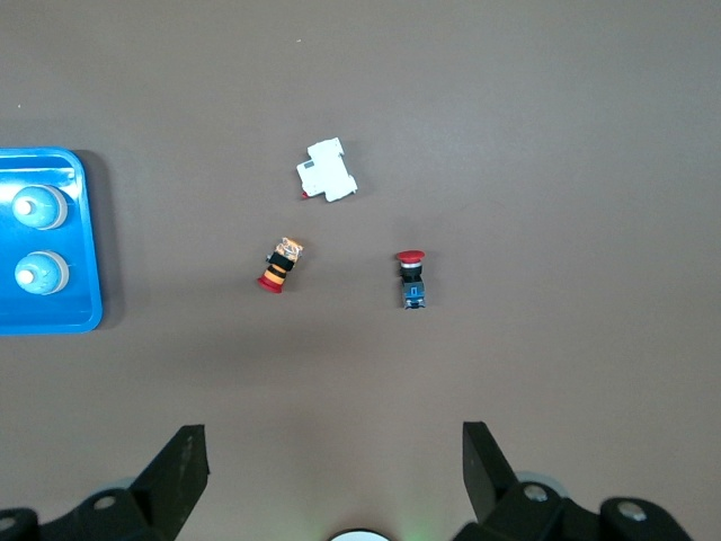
Of the bells at <37, 207> and point <500, 457>, the one farther from the camera is the bells at <37, 207>.
Seen from the camera, point <464, 258> lies at a depth of 25.0 in.
From where the picture was taken, point <640, 419> is about 26.5 in away.
Point <140, 87> sits 23.7 in from the camera.
In the real scene, point <329, 404> and the bells at <37, 207> are separated by 19.7 in, point to point.
Taking depth into account, point <464, 258> and point <640, 419> are 15.0 in apart.
The z-distance from the camera to point <589, 335> is 25.6 in.
